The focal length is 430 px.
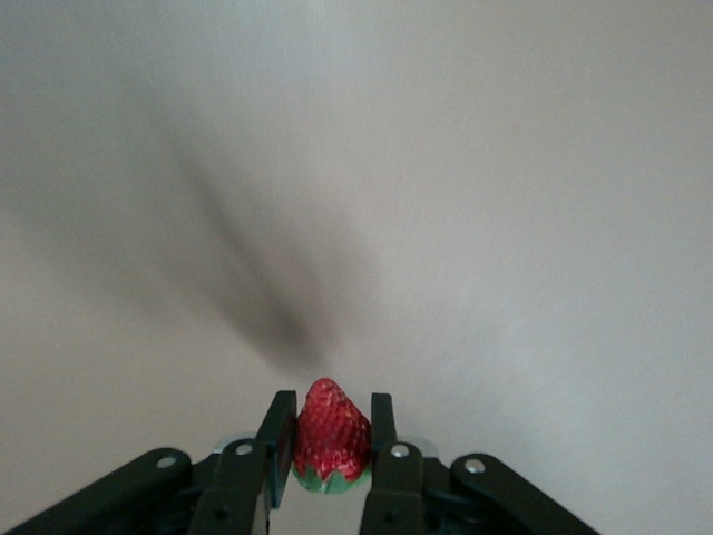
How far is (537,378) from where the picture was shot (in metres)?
0.215

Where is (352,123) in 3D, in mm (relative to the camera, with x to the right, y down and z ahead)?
(-3, -65, 187)

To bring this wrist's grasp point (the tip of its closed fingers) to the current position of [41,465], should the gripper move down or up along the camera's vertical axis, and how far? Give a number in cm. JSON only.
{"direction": "down", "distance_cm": 3.5}

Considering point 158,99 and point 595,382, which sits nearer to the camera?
point 158,99

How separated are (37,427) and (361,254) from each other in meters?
0.181

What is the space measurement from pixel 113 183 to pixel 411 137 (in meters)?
0.133

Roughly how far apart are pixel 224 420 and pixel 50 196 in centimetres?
13.0

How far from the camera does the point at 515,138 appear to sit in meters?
0.191

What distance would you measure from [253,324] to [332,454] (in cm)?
9.0

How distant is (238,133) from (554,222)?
0.485 feet

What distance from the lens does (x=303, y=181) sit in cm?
19.2

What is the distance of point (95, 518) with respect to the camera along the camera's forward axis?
0.089m

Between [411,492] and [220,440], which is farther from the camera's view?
[220,440]

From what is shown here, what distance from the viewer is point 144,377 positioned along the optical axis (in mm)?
208

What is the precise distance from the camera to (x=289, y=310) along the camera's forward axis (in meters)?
0.203

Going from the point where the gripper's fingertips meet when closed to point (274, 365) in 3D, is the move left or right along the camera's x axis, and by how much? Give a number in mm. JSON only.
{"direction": "left", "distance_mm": 31}

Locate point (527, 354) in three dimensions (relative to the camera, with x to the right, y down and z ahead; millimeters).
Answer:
(82, 41, 212)

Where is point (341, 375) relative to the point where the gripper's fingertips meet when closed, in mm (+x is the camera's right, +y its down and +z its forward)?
(1, -12, 46)

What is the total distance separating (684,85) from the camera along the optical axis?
0.619ft

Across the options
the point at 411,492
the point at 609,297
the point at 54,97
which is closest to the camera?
the point at 411,492

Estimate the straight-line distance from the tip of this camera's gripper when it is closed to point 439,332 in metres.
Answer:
0.073

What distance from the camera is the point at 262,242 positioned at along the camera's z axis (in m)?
0.196

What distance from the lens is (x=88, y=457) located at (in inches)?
8.48

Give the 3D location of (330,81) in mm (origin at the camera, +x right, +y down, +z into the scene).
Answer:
(-13, -81, 184)

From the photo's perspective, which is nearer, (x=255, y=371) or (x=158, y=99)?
(x=158, y=99)

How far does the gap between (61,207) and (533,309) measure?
22.2 cm

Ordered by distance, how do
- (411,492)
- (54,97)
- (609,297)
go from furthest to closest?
(609,297) > (54,97) > (411,492)
